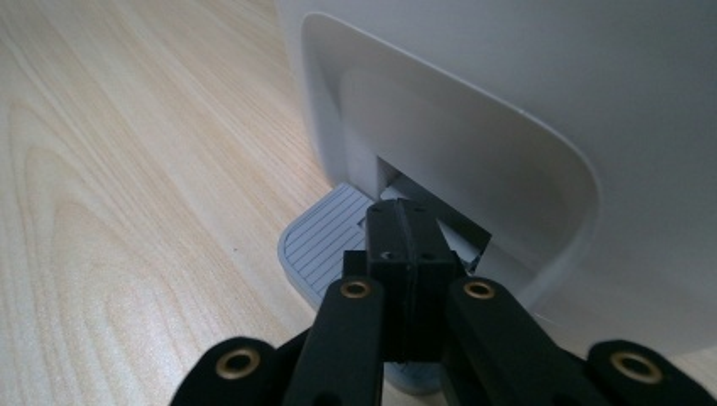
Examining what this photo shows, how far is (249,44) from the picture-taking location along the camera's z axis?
210 mm

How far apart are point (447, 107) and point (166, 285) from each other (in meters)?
0.106

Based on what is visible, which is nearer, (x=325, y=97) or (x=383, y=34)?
(x=383, y=34)

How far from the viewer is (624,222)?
5.5 cm

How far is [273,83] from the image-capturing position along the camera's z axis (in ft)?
0.613

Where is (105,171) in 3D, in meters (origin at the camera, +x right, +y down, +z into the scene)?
(-0.106, -0.013, 0.153)

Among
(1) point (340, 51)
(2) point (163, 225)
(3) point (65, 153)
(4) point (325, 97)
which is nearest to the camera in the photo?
(1) point (340, 51)

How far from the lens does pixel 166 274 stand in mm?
124

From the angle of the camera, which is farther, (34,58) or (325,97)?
(34,58)

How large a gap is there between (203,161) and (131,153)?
1.33 inches

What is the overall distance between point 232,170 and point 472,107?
11.4 cm

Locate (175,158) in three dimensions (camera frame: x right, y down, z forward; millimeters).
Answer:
(-78, -19, 157)

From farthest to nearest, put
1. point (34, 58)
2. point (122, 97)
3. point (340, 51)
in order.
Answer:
point (34, 58) > point (122, 97) > point (340, 51)

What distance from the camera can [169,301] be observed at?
11.8cm

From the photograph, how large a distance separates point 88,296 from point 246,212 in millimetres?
57

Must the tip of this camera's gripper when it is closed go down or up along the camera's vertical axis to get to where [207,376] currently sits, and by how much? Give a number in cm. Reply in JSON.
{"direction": "down", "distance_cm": 1.8}

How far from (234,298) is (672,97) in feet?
0.381

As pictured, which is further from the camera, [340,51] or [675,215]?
[340,51]

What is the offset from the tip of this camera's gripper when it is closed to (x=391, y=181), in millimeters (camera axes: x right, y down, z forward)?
(2, -13, 2)

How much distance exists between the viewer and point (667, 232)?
0.173ft

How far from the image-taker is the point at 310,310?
116mm

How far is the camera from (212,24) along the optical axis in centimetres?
22.6

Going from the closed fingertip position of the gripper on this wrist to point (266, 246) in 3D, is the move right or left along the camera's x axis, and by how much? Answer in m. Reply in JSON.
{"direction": "left", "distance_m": 0.041}

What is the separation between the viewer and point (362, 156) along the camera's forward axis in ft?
0.392

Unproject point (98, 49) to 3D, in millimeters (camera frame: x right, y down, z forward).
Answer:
(-150, -88, 211)

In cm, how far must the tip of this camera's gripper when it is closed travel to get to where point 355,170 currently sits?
2.6

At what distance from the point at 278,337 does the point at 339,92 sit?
7.4 cm
